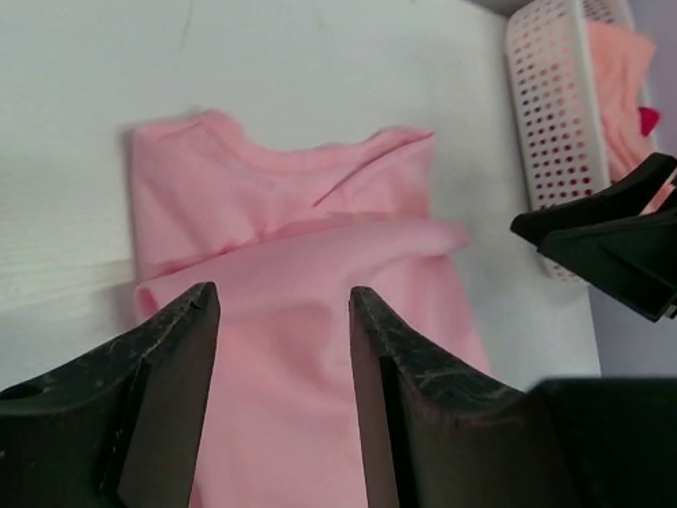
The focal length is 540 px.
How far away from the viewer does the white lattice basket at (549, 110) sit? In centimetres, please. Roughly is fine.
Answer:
55 cm.
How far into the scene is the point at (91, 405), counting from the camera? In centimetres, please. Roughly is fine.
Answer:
7 cm.
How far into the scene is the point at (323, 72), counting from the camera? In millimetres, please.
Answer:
353 mm.
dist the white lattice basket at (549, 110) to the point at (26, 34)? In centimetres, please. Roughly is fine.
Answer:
48 cm.
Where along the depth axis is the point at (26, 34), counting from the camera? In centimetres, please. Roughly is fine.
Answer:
21 cm.
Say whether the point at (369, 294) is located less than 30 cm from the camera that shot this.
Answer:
Yes.
